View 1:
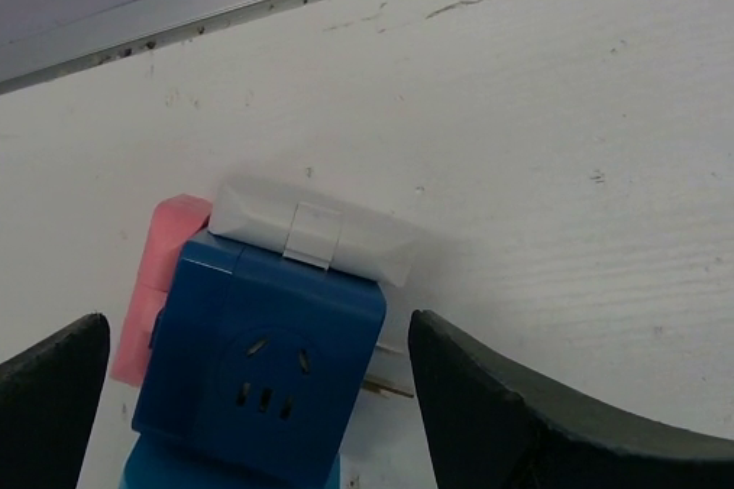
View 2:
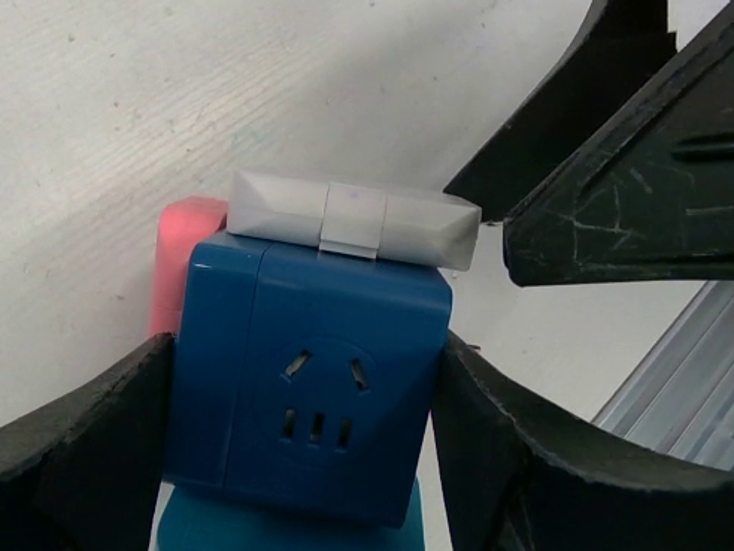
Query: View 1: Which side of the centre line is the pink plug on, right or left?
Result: left
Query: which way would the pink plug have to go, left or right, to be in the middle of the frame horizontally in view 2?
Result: right
